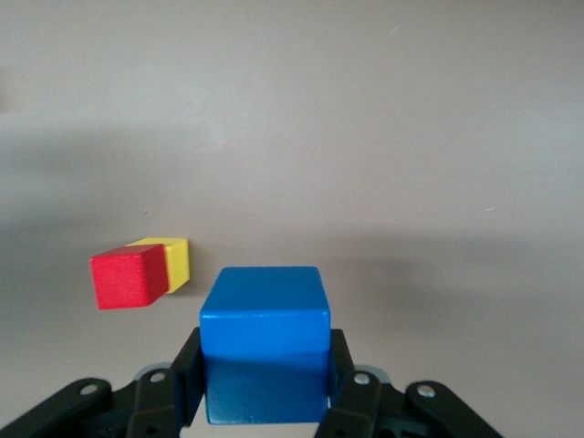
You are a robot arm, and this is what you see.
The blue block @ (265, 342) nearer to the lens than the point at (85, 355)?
Yes.
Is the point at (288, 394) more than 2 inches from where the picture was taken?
Yes.
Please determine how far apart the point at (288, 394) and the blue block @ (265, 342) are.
24 millimetres.
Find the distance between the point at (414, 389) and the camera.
108 millimetres.
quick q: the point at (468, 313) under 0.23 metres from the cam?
No.
